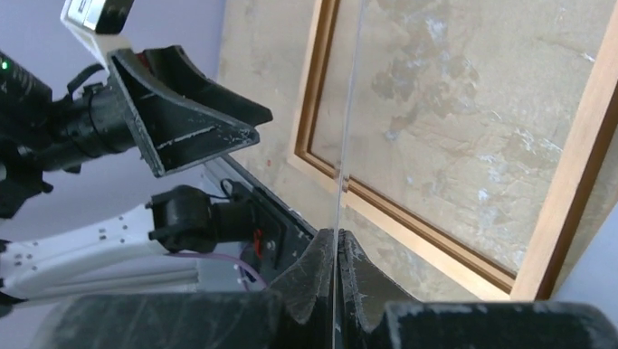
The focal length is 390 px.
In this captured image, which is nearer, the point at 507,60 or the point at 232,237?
the point at 507,60

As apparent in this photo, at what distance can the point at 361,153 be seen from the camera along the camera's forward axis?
40.5cm

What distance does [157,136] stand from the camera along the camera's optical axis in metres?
0.316

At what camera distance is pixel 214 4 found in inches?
30.72

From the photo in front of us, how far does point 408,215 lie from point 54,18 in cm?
66.9

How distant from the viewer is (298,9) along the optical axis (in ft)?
1.724

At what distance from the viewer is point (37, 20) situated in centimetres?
66.3

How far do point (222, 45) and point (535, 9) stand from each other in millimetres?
654

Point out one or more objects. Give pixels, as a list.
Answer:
- thin clear pane (350,127)

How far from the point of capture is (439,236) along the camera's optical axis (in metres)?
0.314

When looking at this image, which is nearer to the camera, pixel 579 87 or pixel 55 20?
pixel 579 87

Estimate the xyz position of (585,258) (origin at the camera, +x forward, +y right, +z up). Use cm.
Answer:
(21.6, 16.2, -4.9)

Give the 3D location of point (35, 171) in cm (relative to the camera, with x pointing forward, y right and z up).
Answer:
(37.3, -24.6, 0.3)

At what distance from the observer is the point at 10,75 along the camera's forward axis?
1.001 feet

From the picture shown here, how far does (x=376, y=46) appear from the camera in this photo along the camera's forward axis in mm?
385

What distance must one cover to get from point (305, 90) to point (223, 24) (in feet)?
1.335

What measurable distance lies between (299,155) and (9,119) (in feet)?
0.923

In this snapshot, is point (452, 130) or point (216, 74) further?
point (216, 74)
